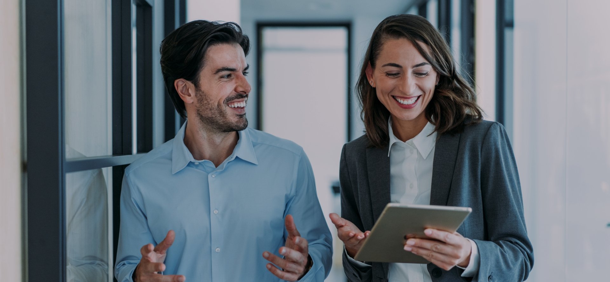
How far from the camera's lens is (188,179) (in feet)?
4.91

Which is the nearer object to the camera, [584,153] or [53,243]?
[53,243]

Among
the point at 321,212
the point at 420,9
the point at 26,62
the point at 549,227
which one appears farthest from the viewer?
the point at 420,9

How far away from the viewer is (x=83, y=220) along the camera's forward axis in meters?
1.34

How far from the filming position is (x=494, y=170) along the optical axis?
4.17 feet

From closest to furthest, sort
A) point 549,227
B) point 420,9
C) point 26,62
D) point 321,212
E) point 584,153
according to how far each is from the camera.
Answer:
1. point 26,62
2. point 321,212
3. point 584,153
4. point 549,227
5. point 420,9

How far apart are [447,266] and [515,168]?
395mm

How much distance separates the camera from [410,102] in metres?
1.38

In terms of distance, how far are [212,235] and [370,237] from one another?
0.58m

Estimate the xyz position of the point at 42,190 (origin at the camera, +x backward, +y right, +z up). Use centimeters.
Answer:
(-105, -59, -11)

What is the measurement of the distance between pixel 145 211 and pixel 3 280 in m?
0.53

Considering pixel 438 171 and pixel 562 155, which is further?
pixel 562 155

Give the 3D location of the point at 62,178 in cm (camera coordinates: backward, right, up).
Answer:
(-108, -56, -9)

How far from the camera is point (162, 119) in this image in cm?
216

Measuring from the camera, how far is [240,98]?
1576 mm

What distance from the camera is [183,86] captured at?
5.39ft

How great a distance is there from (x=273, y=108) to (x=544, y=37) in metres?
4.71

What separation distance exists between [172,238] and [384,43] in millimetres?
836

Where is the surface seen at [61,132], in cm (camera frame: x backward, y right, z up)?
(-106, -55, 2)

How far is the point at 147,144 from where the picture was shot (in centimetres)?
196

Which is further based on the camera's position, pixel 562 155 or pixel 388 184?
pixel 562 155

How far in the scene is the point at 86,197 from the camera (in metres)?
1.36

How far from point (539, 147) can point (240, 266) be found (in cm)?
170
